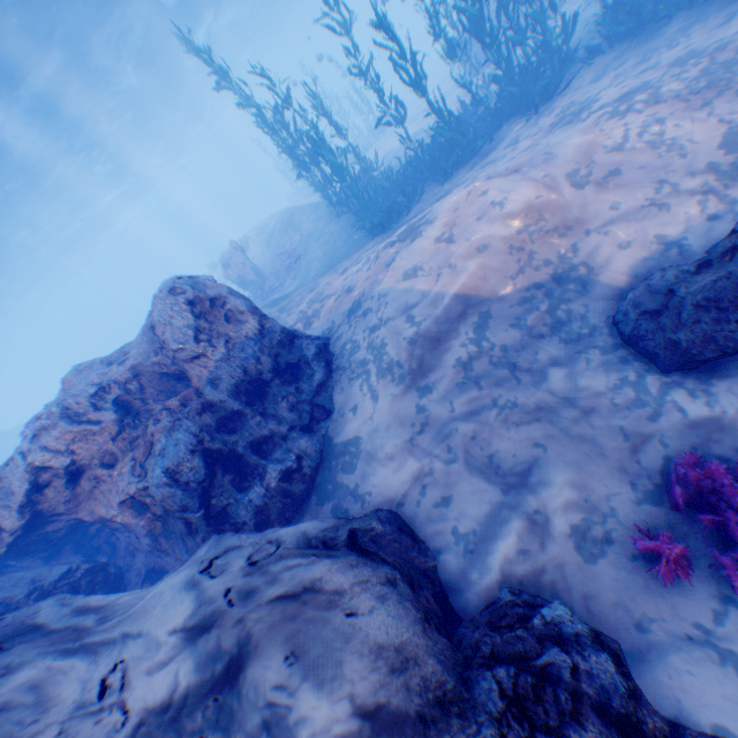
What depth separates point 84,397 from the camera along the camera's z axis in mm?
6062

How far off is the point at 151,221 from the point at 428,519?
80537mm

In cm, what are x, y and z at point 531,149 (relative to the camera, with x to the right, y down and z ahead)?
(330, -447, 752)

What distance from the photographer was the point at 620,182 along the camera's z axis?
224 inches

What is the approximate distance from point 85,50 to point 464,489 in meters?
25.3

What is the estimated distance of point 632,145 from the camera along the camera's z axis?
5.96 m

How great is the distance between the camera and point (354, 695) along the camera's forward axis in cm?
246

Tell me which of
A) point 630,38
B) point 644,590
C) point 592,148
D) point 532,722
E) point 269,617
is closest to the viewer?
point 532,722

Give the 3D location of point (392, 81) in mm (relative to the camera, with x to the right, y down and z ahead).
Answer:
(4488, -54627, 70062)

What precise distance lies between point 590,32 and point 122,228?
60.1 m

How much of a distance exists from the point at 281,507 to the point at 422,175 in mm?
11244

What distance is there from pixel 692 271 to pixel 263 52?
5359 centimetres

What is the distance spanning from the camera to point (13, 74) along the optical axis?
14891 millimetres

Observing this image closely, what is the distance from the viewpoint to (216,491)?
203 inches

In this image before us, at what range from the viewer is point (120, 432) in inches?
230

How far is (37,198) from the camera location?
24766mm

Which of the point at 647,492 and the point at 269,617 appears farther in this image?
the point at 647,492

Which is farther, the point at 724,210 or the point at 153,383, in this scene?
the point at 153,383

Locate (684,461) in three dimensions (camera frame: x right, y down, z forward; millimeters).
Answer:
(3057, 900, 3576)

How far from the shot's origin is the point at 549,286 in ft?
17.8

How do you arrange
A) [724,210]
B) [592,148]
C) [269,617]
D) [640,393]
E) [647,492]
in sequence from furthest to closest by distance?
[592,148], [724,210], [640,393], [647,492], [269,617]

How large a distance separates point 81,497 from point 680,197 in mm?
10069

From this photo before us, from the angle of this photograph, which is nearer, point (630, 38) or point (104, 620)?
point (104, 620)
